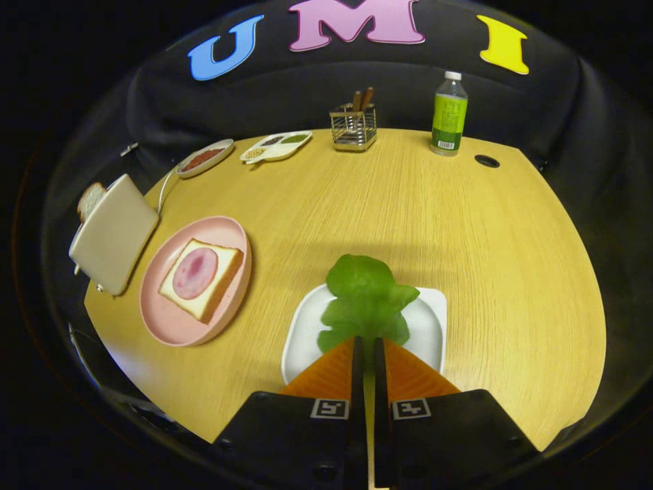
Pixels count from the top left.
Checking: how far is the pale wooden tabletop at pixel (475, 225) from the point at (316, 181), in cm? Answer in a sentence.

It's about 26.6 cm.

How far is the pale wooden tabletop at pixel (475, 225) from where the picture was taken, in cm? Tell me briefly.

Depth: 24.3 cm.

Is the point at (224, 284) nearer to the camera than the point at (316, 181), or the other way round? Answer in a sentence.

The point at (224, 284) is closest.

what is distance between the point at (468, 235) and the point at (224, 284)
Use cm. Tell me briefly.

Roughly 30.0 cm.

